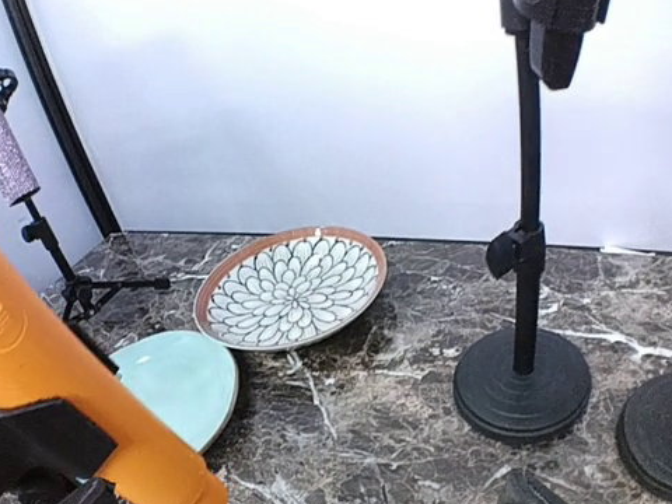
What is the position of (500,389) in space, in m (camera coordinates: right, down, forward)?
(0.123, 0.101, 0.333)

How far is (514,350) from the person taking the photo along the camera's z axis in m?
0.334

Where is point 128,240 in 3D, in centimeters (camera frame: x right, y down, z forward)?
(-35.8, -2.2, 77.5)

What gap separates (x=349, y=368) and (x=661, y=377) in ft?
0.871

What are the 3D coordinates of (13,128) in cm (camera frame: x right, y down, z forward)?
(-54.4, -21.6, 66.9)

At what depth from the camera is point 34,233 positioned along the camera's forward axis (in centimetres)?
49.8

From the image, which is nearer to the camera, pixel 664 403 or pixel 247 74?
pixel 664 403

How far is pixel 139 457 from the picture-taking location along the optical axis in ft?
0.435

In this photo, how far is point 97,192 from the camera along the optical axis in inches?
32.02

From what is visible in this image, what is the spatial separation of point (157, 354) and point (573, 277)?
0.433m

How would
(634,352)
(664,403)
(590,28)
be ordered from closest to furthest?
(590,28) → (664,403) → (634,352)

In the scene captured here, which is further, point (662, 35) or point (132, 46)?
point (132, 46)

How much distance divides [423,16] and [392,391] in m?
0.361

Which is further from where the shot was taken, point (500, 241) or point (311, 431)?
point (311, 431)

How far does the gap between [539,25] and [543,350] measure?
0.861ft

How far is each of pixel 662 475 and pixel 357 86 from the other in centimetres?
47.0

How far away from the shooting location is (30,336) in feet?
0.342

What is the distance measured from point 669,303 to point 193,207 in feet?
2.175

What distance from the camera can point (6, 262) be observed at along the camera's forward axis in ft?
0.339

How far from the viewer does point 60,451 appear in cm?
11.2

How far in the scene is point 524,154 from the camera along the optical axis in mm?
246

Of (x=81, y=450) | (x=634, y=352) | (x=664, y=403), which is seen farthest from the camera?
(x=634, y=352)

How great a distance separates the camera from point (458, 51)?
45.0cm
